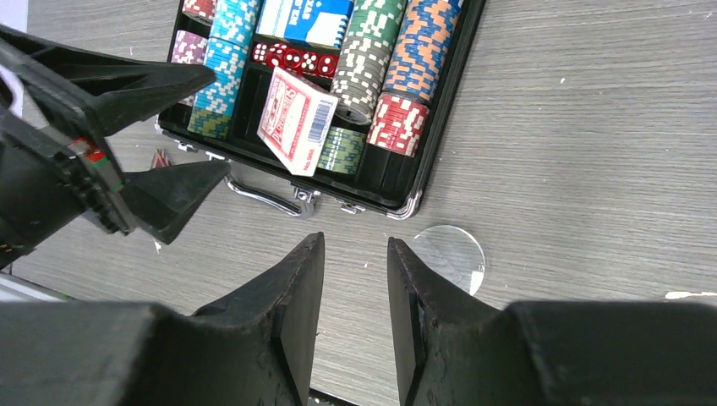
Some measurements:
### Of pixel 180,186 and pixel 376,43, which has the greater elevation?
Pixel 180,186

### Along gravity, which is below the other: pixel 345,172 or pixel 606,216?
Pixel 606,216

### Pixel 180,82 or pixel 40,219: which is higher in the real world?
Pixel 40,219

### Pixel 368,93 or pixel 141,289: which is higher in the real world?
Pixel 368,93

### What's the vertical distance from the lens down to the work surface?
30.1 centimetres

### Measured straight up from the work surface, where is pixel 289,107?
5.6 centimetres

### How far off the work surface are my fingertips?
16.6 centimetres

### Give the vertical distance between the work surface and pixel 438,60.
3.7 centimetres

